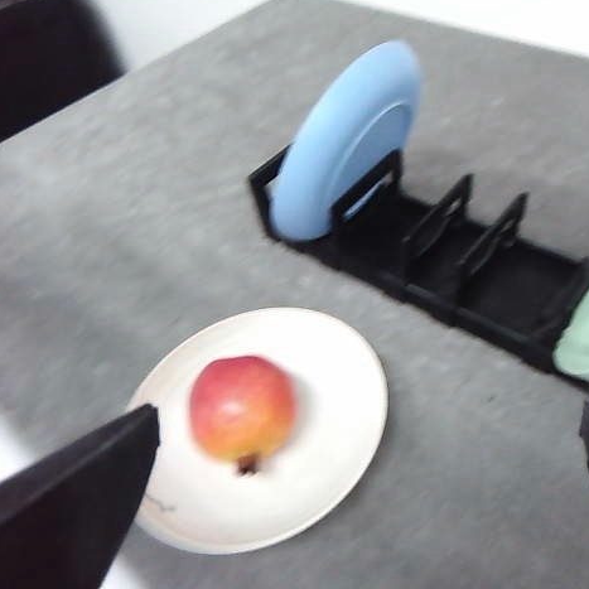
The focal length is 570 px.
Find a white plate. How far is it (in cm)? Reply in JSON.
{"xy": [201, 507], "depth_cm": 40.4}
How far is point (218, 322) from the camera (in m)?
0.501
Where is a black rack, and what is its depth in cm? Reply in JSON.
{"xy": [487, 280], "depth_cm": 52.0}
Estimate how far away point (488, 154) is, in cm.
66.2
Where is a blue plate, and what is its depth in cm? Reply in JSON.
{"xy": [361, 121], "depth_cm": 45.4}
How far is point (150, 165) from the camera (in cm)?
72.0
